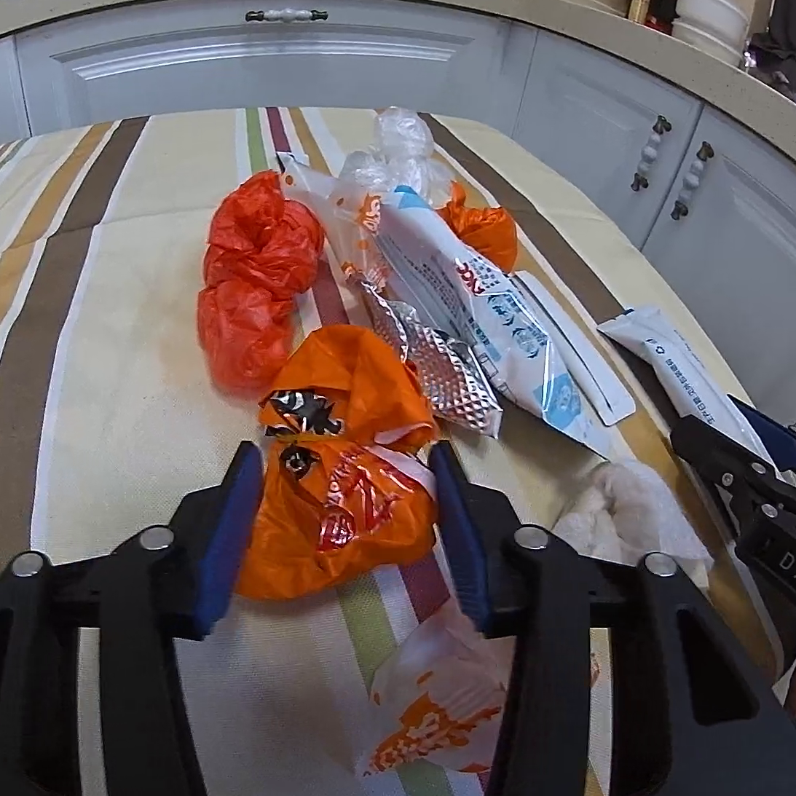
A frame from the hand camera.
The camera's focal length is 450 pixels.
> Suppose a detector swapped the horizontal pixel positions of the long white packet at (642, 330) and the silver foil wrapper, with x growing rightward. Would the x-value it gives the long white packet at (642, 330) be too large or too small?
Too small
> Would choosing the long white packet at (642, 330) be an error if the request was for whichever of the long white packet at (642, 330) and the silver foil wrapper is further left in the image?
Yes
